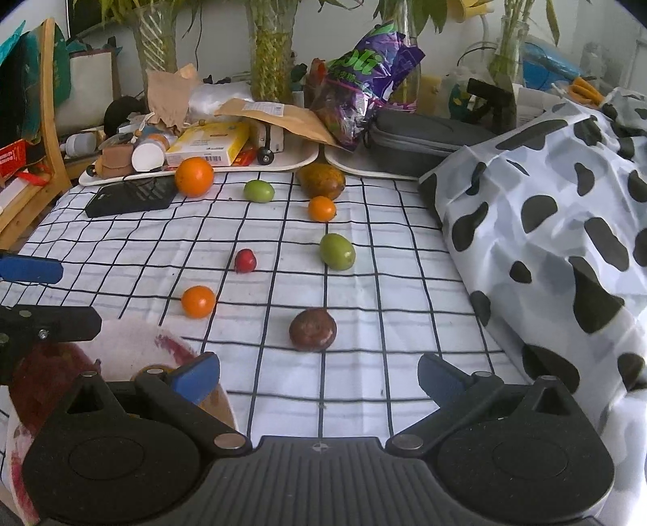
After an up-down flip of the picture, where would the brown fruit at (313, 329) sit relative to the black phone: left or right?
a: left b: right
-> b
If the brown fruit at (313, 329) and the black phone swapped places, would the brown fruit at (313, 329) end up farther left in the picture?
a: yes b: no
-> a
Sorting objects by depth in ascending order, with depth measured from the camera, which comes first, the black phone or the brown fruit at (313, 329)?
a: the black phone b: the brown fruit
-> b
Pulling a blind down over this picture from the top, which disappears first: the black phone or the brown fruit at (313, 329)?
a: the black phone b: the brown fruit
-> a
